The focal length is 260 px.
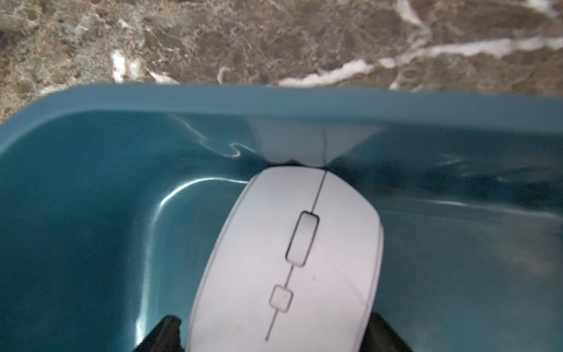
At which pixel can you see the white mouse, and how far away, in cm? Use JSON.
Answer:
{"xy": [284, 283], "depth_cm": 7.7}

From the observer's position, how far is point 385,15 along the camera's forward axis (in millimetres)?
110

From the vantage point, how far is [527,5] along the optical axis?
0.103m

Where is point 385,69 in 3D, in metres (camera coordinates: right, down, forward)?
(0.042, -0.041, 0.109)

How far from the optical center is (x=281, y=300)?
0.251ft

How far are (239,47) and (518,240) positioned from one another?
0.445 ft

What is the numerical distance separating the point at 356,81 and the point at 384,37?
0.064ft

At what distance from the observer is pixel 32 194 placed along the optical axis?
67 mm

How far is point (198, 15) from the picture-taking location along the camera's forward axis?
0.398ft

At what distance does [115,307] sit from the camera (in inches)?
4.19

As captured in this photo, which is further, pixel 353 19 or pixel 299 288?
pixel 353 19

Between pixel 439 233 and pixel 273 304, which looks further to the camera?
pixel 439 233

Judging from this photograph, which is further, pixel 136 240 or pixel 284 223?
pixel 136 240

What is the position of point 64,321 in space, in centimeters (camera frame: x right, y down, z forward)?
(-7.8, 4.9, 8.5)

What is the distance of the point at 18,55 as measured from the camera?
135 mm

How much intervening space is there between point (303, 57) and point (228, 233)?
0.078 m

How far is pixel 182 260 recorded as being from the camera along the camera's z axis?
118mm

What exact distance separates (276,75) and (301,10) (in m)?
0.028
